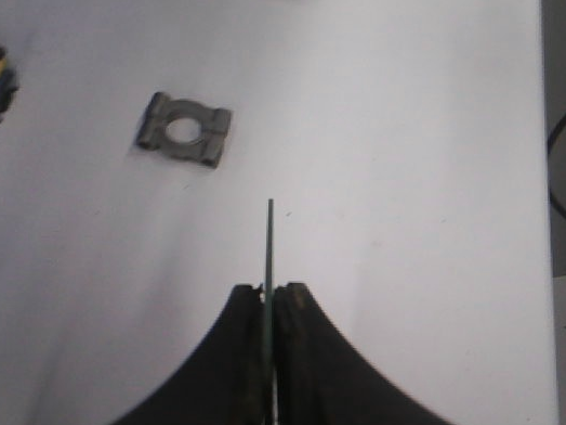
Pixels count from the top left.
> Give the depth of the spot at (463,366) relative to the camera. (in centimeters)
30.1 centimetres.
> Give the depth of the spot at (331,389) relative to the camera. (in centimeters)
7.7 centimetres.
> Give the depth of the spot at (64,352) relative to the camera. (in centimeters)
27.6 centimetres.
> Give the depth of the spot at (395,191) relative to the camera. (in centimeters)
34.4 centimetres.
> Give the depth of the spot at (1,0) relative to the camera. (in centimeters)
37.0 centimetres.
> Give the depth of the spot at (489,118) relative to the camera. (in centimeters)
37.9 centimetres.
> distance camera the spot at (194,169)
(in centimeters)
33.2 centimetres.
